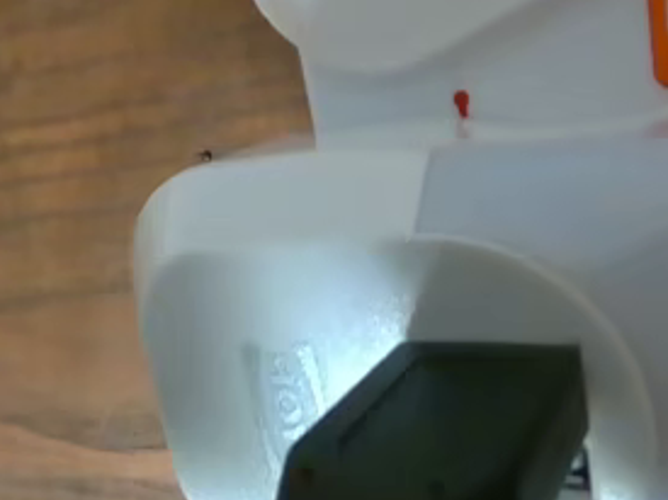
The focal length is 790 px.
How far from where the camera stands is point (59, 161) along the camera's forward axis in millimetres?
162

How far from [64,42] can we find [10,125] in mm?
25

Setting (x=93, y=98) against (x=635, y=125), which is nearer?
(x=635, y=125)

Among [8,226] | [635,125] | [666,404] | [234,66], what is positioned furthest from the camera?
[8,226]

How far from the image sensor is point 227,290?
0.08 m

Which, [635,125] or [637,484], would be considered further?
[635,125]

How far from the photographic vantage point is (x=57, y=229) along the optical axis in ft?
0.55

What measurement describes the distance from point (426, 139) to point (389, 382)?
42mm

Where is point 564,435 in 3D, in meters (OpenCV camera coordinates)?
(0.017, 0.014, 0.059)

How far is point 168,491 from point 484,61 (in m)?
0.13

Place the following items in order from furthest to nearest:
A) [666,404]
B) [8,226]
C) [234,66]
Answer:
[8,226]
[234,66]
[666,404]

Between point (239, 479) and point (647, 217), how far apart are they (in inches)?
2.03

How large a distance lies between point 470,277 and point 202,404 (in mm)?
35

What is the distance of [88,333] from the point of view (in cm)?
17.4

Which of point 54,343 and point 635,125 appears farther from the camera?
point 54,343

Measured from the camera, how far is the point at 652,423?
2.58 inches

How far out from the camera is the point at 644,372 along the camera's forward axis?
0.07 metres

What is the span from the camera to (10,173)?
0.17 meters

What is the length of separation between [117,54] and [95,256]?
44 millimetres

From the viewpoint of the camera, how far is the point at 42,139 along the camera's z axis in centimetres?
16.2

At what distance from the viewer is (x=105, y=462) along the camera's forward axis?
0.607ft

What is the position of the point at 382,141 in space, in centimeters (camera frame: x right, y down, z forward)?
(0.6, -1.4, 10.0)

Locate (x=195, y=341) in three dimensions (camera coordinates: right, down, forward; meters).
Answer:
(-0.015, 0.010, 0.085)
